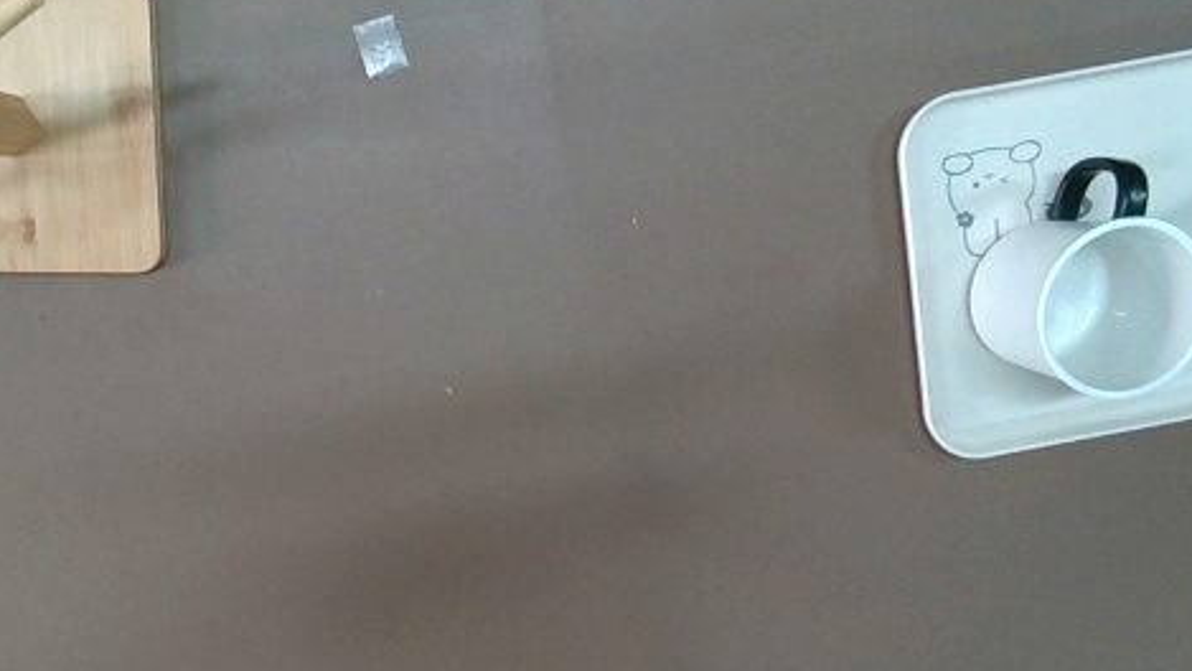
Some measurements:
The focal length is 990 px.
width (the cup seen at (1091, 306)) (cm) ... 10.9
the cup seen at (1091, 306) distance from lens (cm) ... 59.4
